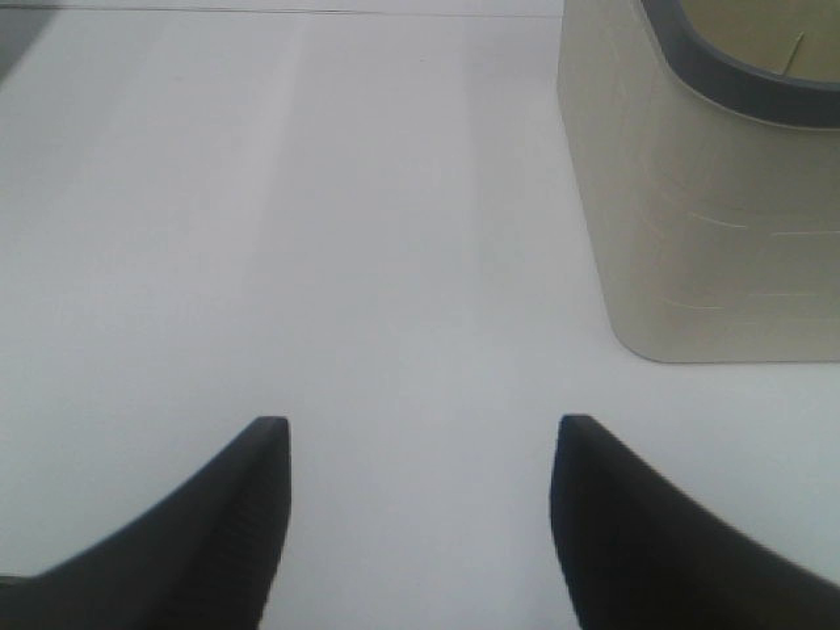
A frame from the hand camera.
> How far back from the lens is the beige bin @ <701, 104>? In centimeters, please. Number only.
27.5
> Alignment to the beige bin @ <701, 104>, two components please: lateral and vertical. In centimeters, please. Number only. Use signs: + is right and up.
+12.0, +4.7
